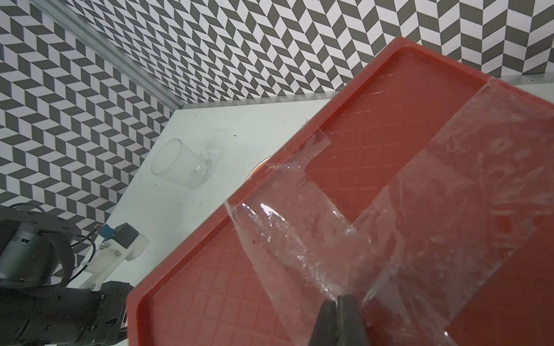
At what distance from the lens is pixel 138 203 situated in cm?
72.3

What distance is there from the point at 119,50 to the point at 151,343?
796 millimetres

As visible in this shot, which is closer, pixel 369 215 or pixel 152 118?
pixel 369 215

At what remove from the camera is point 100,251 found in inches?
16.57

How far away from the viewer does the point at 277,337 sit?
11.6 centimetres

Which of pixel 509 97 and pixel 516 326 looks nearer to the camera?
pixel 516 326

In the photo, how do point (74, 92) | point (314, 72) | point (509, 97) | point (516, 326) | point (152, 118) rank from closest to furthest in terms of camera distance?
point (516, 326) < point (509, 97) < point (314, 72) < point (74, 92) < point (152, 118)

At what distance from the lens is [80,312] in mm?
376

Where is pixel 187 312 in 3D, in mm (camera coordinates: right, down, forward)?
(-44, 66, 147)

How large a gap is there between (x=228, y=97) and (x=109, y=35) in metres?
0.321

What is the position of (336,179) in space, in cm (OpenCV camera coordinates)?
(3.2, 0.3, 13.8)

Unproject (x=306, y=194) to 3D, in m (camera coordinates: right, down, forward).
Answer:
(0.016, 0.010, 0.139)

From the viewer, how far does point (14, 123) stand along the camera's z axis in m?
0.632

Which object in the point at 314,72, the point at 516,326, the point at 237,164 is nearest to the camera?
the point at 516,326

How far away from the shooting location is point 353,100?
6.13 inches

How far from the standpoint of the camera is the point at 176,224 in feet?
1.977

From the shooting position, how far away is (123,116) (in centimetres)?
79.2

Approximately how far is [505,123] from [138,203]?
771mm

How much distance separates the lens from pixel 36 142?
0.664 m

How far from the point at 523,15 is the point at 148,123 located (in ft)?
2.925

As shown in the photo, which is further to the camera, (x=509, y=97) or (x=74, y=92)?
(x=74, y=92)

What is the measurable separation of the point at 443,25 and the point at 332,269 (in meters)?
0.359

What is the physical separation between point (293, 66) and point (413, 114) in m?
0.418
